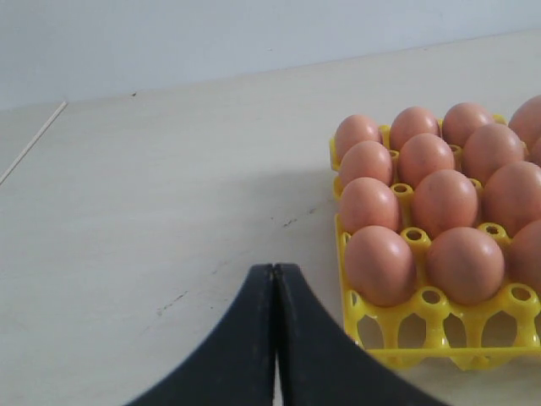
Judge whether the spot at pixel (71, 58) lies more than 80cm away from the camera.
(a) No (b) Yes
a
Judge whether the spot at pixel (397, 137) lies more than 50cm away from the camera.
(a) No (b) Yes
a
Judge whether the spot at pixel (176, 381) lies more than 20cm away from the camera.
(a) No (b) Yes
a
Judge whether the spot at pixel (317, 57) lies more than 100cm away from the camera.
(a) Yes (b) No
b
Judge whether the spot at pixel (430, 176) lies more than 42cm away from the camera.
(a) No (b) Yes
a
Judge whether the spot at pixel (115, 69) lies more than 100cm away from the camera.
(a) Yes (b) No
b
